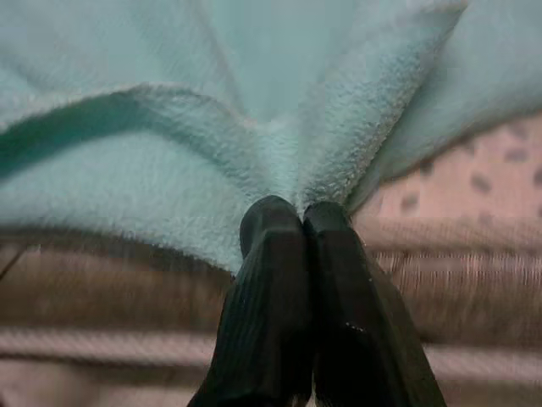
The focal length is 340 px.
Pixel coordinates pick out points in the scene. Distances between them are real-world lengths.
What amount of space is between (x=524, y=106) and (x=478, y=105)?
18 millimetres

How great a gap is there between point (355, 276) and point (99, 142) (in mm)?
79

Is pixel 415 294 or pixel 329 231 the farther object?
pixel 415 294

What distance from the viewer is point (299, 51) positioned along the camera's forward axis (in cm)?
11.1

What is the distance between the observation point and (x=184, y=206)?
96mm

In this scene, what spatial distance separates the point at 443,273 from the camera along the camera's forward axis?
0.348ft

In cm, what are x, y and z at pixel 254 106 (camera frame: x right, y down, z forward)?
(-0.6, -2.9, 10.6)

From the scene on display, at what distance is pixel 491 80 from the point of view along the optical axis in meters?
0.108

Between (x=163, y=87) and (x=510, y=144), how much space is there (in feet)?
0.347

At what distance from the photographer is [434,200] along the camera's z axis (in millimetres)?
104

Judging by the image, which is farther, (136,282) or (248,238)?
(136,282)

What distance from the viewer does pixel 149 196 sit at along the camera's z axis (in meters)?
0.095

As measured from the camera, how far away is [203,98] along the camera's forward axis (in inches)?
3.86

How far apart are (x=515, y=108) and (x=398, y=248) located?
6.1 centimetres

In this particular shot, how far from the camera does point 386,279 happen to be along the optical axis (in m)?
0.069

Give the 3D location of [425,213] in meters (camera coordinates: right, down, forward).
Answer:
(0.046, 0.004, 0.103)

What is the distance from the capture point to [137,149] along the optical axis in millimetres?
96

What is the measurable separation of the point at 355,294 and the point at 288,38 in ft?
0.297

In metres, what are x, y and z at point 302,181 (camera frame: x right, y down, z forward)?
(0.008, -0.005, 0.092)

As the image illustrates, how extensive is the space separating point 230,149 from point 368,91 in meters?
0.041

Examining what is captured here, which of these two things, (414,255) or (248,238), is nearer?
(248,238)
